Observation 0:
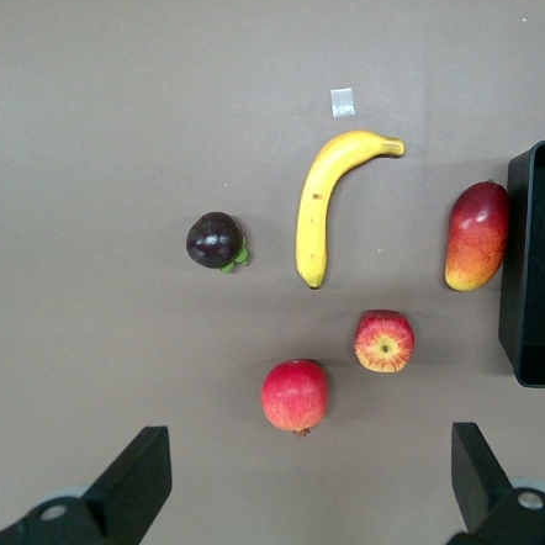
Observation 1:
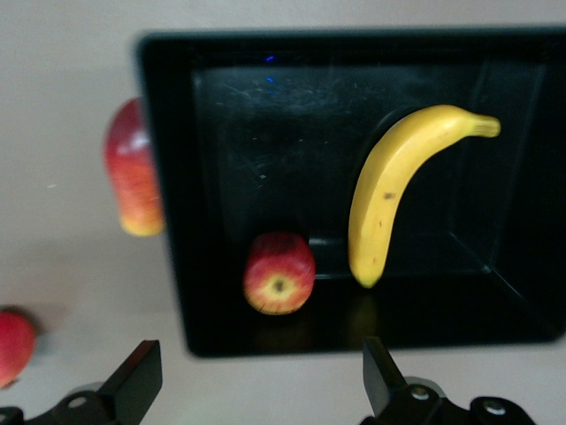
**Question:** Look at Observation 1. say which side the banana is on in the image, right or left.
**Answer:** right

